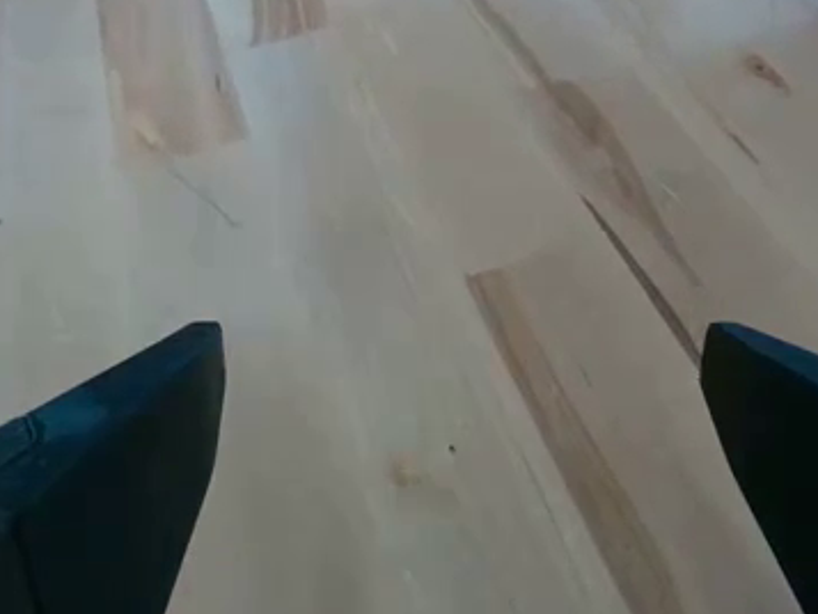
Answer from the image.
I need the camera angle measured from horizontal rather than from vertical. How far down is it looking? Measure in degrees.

56°

